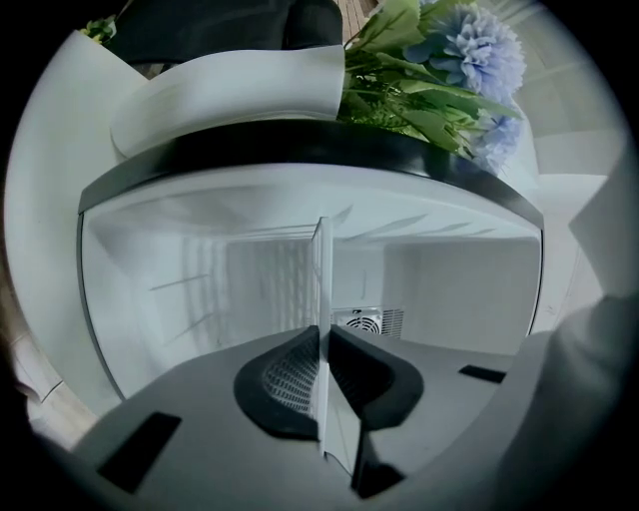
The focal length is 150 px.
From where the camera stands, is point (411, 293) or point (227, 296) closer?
point (227, 296)
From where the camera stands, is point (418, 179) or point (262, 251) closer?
point (418, 179)
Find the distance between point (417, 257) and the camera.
~0.269 m
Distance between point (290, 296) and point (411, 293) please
~0.241 m
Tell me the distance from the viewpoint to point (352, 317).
~0.265 m
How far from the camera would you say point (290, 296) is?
~0.254 m
